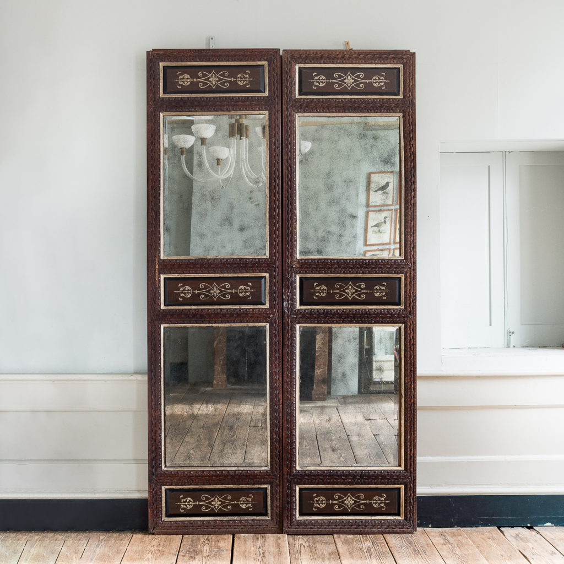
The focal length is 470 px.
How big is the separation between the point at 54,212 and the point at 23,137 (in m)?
0.37

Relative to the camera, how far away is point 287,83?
6.98 ft

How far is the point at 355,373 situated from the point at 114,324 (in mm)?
1158

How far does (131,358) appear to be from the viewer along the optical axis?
224 cm

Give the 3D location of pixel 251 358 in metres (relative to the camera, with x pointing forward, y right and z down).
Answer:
(2.13, -0.14, 0.35)

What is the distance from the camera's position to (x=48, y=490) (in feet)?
7.29

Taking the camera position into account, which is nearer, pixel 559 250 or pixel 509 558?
pixel 509 558

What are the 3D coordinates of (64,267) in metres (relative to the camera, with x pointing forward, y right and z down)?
(2.22, -1.03, -0.07)

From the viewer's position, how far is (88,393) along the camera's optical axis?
220 centimetres

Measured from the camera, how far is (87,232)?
2217 millimetres

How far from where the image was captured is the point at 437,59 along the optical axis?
87.3 inches

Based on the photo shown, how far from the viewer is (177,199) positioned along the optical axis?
212 centimetres

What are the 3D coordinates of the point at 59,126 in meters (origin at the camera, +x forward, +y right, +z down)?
(2.20, -1.05, -0.73)

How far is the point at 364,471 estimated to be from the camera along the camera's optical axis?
215cm

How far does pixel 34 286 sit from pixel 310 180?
4.57 ft

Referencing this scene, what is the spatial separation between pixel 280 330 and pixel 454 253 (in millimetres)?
1073

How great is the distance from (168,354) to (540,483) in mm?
1871

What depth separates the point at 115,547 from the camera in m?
2.07

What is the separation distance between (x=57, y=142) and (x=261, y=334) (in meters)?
1.32
